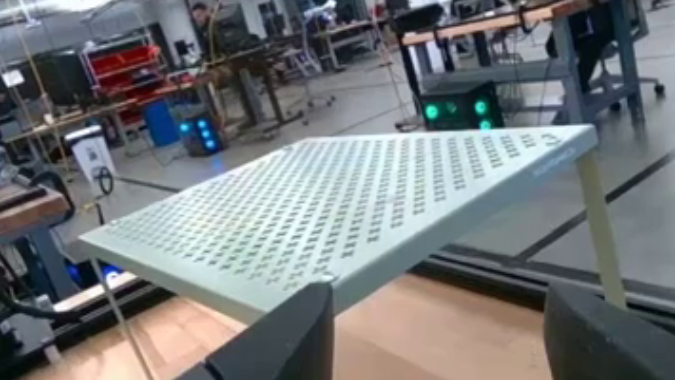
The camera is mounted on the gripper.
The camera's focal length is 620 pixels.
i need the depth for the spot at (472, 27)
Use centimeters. ~322.0 centimeters
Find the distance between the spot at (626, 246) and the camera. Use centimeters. ~224.3 centimeters
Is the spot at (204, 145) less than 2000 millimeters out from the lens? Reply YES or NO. NO
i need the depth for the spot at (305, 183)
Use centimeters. ~42.8 centimeters
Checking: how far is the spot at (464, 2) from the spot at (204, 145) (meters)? ~2.318 meters
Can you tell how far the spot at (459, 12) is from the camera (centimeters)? ~348.9 centimeters
